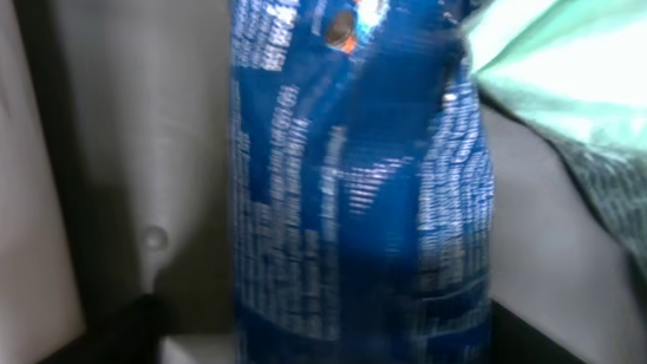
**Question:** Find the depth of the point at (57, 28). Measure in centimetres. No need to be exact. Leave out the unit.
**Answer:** 8

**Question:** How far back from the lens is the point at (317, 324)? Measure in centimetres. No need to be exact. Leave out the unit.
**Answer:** 7

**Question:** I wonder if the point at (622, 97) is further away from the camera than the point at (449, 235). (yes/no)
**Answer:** Yes.

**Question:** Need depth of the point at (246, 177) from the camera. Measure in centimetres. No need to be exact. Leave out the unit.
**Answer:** 7

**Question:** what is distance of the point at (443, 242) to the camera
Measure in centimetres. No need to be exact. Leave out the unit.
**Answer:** 7

